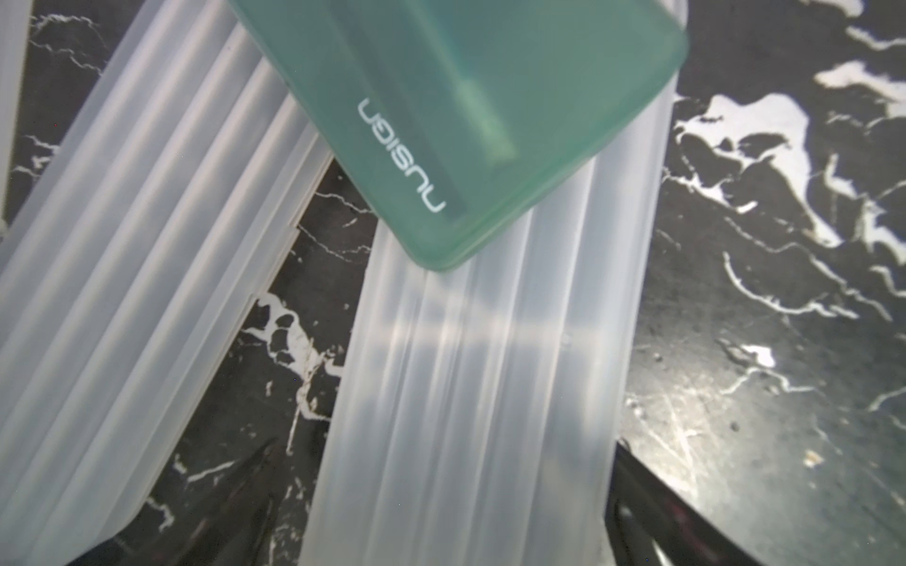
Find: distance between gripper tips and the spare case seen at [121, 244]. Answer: Roughly 12.0cm
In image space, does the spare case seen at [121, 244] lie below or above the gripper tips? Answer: Above
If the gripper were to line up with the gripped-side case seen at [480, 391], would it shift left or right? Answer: Right
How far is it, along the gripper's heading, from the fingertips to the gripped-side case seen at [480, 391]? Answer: Roughly 0.9cm
